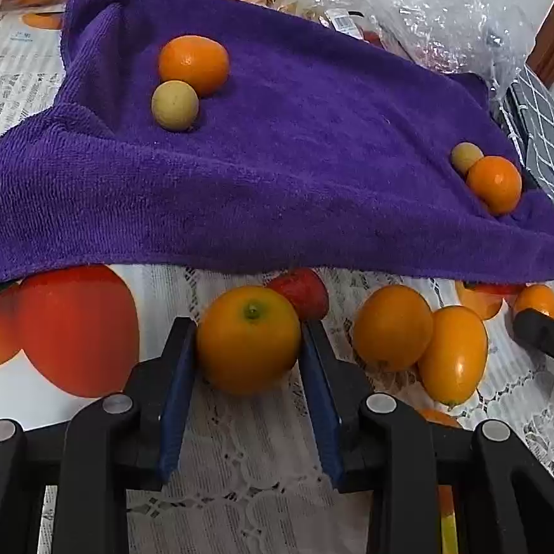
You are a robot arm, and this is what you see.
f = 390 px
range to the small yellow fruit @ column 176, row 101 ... 17.6 centimeters
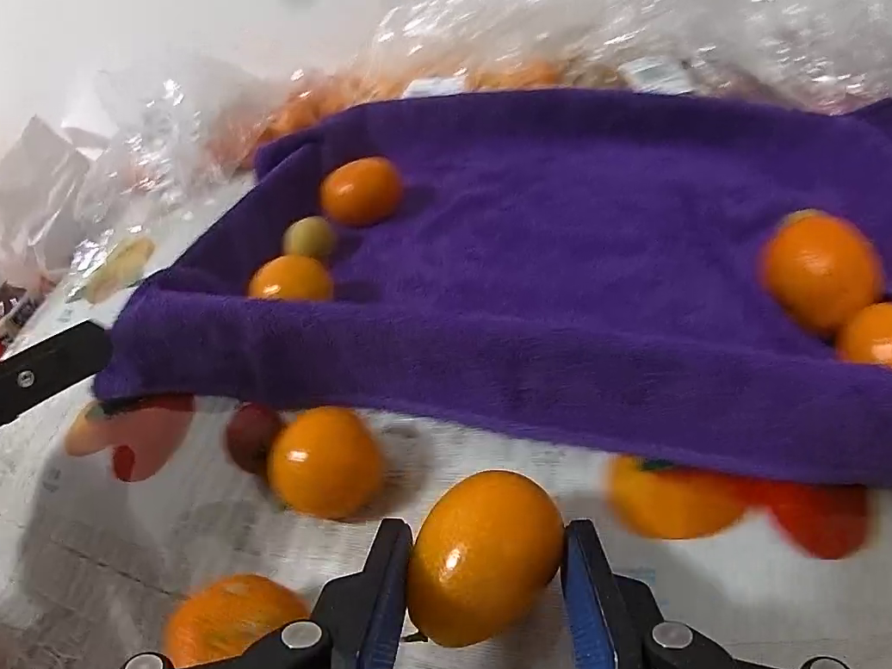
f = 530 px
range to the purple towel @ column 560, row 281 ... 20.3 centimeters
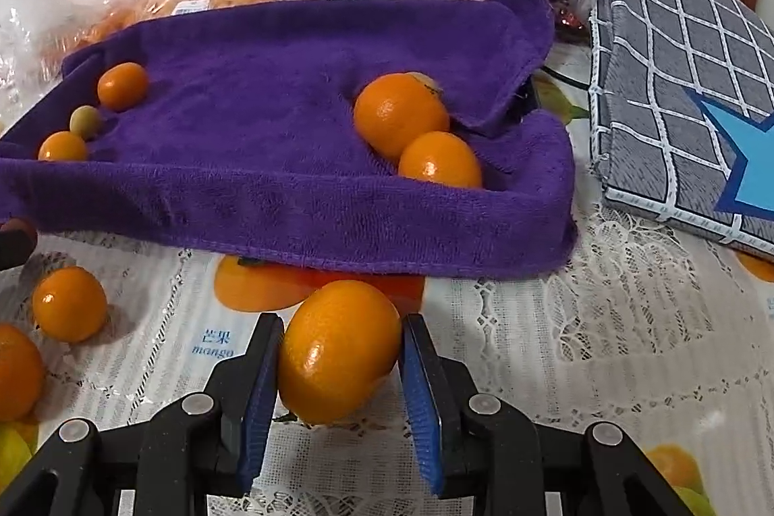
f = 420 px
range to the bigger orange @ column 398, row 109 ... 16.7 centimeters
